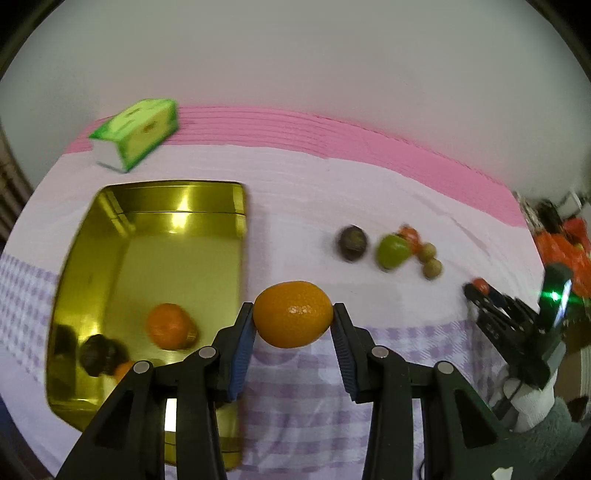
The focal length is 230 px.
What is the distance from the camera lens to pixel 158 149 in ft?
0.944

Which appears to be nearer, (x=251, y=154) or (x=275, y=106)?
(x=251, y=154)

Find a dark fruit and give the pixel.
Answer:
[98, 355]

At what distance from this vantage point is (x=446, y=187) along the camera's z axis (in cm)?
35.7

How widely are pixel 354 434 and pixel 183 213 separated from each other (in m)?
0.275

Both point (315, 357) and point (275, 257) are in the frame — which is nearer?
point (315, 357)

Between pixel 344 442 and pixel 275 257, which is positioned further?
pixel 275 257

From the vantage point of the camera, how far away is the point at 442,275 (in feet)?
0.798

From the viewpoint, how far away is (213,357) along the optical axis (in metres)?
0.073

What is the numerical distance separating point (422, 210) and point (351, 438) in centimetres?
30.5

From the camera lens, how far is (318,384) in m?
0.163

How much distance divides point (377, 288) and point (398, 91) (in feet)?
1.236

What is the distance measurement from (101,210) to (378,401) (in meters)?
0.283

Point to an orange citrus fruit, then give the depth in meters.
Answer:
[293,314], 0.100 meters

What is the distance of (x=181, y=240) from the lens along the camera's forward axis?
21.1 cm

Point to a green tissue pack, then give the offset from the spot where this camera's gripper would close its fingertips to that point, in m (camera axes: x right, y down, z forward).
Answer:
(139,133), offset (-0.222, -0.203, 0.107)

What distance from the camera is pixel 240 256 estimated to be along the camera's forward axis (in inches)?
8.37

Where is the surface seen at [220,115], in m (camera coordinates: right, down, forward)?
(-0.137, -0.251, 0.353)

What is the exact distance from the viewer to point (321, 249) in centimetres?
23.4

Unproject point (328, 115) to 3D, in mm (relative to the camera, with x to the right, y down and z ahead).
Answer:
(67, -268, 389)

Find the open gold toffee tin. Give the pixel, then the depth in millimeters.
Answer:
(148, 207), 212 millimeters
